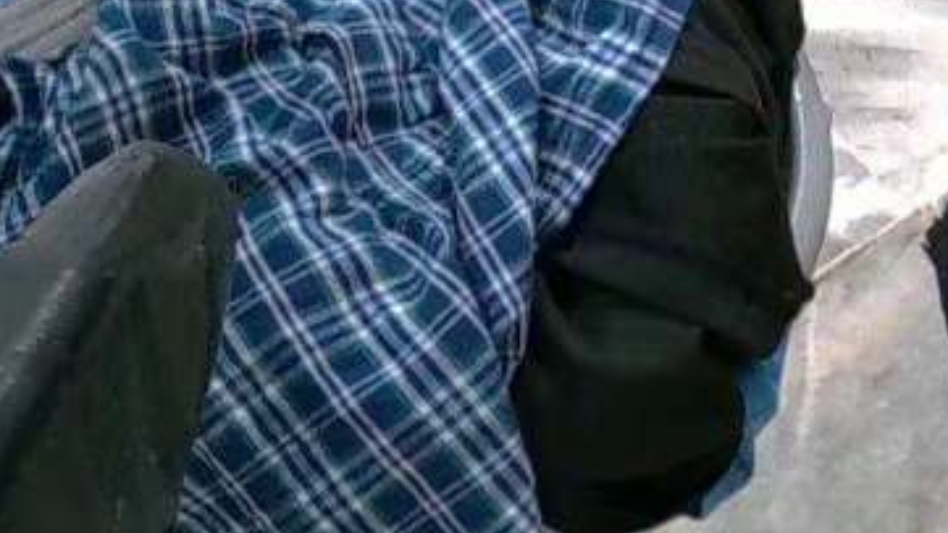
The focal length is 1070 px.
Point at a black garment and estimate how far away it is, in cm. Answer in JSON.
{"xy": [670, 287], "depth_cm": 28.2}
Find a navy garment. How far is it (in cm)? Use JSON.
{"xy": [403, 32], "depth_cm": 34.2}
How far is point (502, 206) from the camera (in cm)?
29.2
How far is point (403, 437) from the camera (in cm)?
26.8
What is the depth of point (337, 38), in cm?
33.4
